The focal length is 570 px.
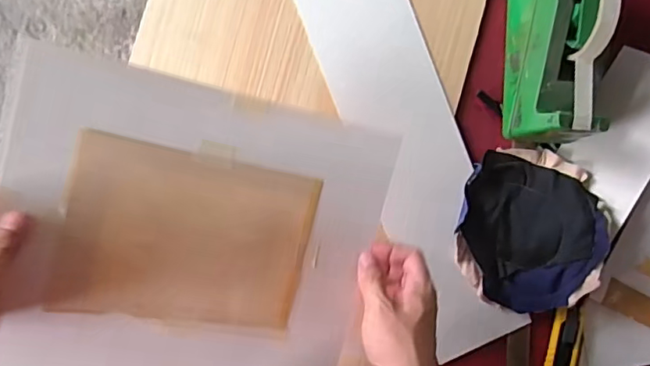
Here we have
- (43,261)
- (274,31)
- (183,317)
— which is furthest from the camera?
(274,31)

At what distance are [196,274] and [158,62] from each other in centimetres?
21.1

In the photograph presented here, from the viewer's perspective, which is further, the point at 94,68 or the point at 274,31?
the point at 274,31

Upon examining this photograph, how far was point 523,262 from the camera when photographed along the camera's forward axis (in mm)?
560

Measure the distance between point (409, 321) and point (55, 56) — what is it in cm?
32.1

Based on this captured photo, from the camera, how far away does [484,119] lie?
580mm

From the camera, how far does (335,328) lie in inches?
20.67

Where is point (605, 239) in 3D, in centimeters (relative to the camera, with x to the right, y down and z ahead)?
(27.2, 5.5, 51.7)

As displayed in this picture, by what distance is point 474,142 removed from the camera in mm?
579

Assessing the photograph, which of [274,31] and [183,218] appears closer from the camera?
[183,218]

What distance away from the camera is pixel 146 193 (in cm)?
45.3

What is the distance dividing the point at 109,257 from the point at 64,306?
0.047 m

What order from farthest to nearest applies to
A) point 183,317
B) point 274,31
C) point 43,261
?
point 274,31 > point 183,317 > point 43,261

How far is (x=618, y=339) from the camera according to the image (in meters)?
0.578

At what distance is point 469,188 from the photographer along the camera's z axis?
570mm

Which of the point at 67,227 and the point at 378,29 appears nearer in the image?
the point at 67,227

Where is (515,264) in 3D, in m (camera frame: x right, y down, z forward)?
(0.198, 0.084, 0.564)

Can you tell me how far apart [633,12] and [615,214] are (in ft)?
0.801

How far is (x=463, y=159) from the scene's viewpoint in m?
0.577

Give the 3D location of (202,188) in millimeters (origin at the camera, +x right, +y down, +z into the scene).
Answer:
(-92, 5, 463)

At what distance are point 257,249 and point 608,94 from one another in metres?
0.403

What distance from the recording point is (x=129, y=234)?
0.457 meters

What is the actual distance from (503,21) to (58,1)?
3.427 feet
